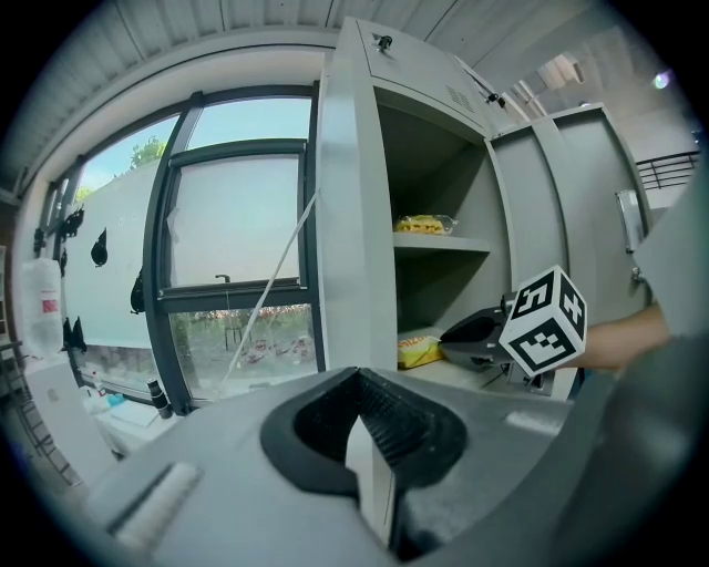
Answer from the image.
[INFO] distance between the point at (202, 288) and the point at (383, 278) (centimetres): 90.8
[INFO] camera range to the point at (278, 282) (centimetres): 76.0
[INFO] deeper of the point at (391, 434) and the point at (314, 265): point at (314, 265)
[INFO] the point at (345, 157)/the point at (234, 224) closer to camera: point at (345, 157)
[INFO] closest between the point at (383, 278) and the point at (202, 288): point at (383, 278)
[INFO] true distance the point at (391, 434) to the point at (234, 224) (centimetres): 98.1
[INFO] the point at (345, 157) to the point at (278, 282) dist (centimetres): 69.6
